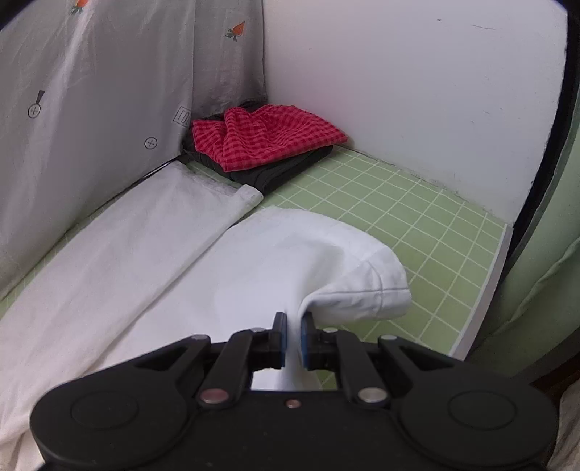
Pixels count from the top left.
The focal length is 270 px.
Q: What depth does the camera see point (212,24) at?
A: 393 millimeters
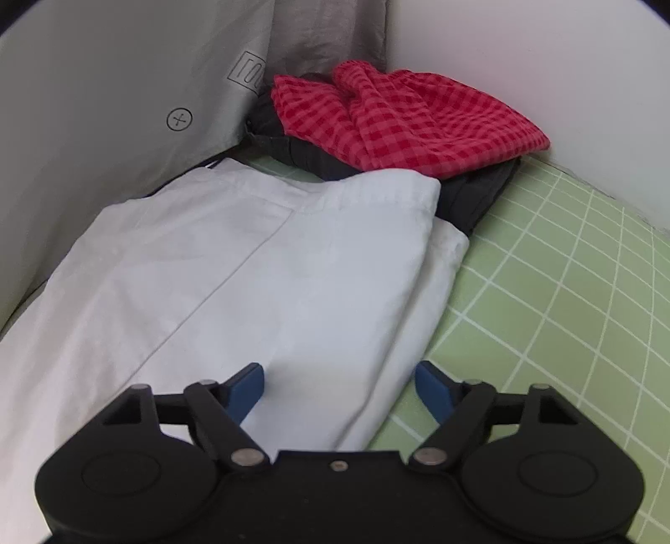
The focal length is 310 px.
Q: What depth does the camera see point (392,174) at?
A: 195 millimeters
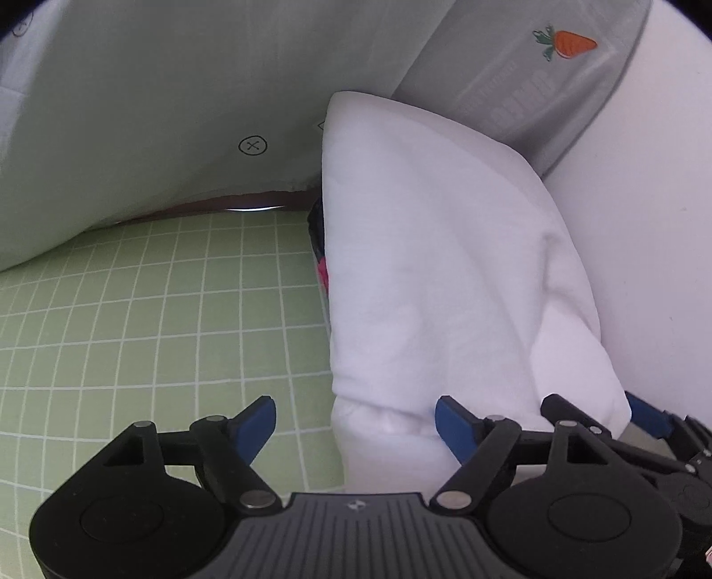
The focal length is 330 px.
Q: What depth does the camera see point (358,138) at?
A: 207 millimeters
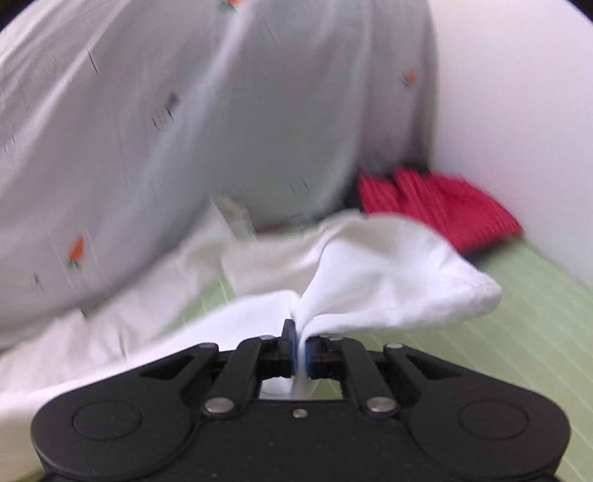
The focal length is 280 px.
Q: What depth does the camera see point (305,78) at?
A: 377 millimeters
